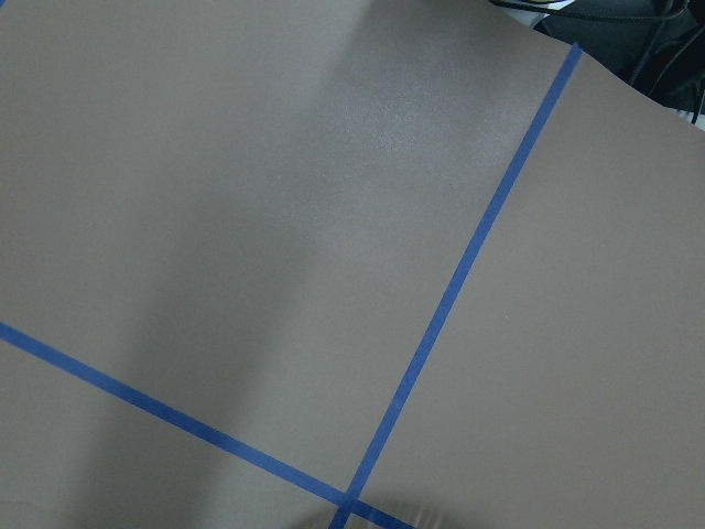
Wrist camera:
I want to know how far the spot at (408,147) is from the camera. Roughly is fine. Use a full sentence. From where the picture was taken, the spot at (408,147) is about 40 centimeters away.
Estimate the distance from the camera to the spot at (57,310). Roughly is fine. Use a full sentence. The distance between the lens and the spot at (57,310) is 36 centimeters.
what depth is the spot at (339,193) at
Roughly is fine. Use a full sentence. Judging by eye, the spot at (339,193) is 39 centimeters from the camera.
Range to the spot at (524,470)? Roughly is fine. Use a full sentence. Relative to the camera, the spot at (524,470) sits at a depth of 39 centimeters.
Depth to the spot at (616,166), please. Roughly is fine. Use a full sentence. The picture puts the spot at (616,166) at a depth of 42 centimeters.
